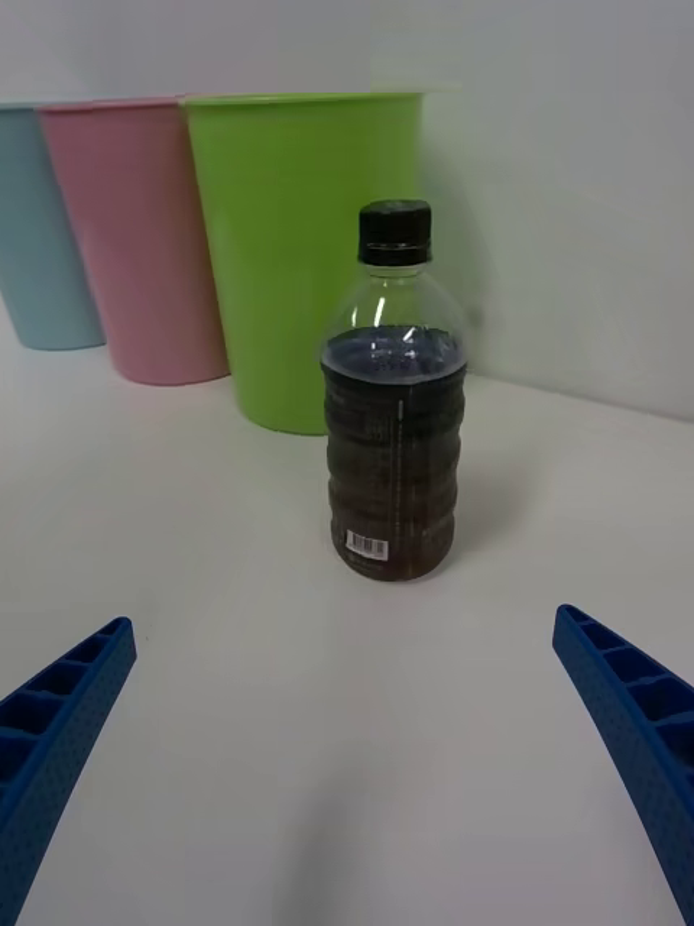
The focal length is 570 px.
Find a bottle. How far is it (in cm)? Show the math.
Location: (392, 398)
Endpoints: (324, 391), (463, 391)
Span in pixels = 463 − 324 = 139 px
True span ≈ 6.3 cm
Distance = focal length × true span ÷ span in pixels = 570 × 6.3 ÷ 139 = 25.8 cm
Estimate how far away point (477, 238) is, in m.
0.46
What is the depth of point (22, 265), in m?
0.55
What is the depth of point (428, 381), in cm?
24.1
